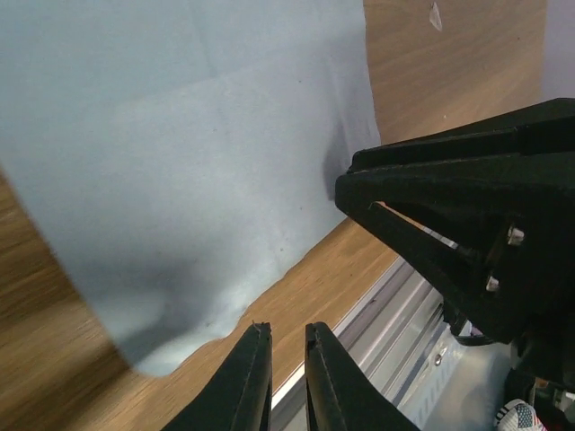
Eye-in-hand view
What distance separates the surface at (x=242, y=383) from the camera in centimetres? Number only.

6

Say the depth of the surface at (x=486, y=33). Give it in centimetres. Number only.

27

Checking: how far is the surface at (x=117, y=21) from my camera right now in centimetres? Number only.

8

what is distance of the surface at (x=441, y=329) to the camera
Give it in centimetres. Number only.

28

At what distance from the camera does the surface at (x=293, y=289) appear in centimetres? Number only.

14

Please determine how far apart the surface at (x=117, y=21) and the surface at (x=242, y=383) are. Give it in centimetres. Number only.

8

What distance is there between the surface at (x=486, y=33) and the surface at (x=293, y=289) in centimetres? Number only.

26

